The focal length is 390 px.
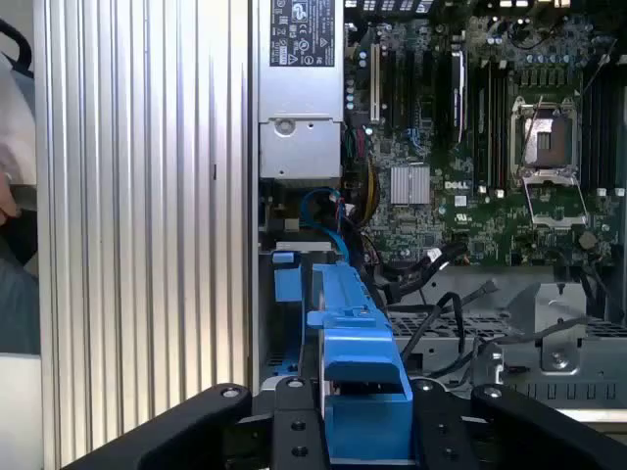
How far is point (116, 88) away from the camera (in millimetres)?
463

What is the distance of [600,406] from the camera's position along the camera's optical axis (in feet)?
1.215

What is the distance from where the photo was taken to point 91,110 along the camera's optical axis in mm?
464

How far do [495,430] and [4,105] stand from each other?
0.734 metres

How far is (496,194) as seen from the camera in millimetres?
425

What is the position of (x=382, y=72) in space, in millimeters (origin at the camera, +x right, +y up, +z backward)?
(76, 187, -432)

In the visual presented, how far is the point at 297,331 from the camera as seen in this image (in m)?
0.391

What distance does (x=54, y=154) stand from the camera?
470 millimetres

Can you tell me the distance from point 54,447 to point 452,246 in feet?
1.790

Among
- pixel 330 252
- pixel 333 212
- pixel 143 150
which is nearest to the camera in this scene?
pixel 330 252

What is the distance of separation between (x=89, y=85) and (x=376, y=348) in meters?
0.506

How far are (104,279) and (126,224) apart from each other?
7.4cm

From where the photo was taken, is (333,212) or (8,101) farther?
(8,101)

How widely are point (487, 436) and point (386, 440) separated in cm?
2.7

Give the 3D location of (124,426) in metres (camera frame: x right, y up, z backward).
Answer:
(-0.238, -0.234, -0.480)

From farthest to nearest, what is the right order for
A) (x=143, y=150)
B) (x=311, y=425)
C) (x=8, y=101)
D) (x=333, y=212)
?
(x=8, y=101) → (x=143, y=150) → (x=333, y=212) → (x=311, y=425)

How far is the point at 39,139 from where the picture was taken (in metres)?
0.471

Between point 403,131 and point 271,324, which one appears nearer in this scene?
point 271,324

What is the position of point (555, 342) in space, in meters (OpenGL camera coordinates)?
(0.231, -0.098, -0.367)

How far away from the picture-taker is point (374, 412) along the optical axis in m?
0.102

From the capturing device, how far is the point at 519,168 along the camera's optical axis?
43.5 cm

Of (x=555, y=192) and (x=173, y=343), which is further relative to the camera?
(x=173, y=343)

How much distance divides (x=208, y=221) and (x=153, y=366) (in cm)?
19.4
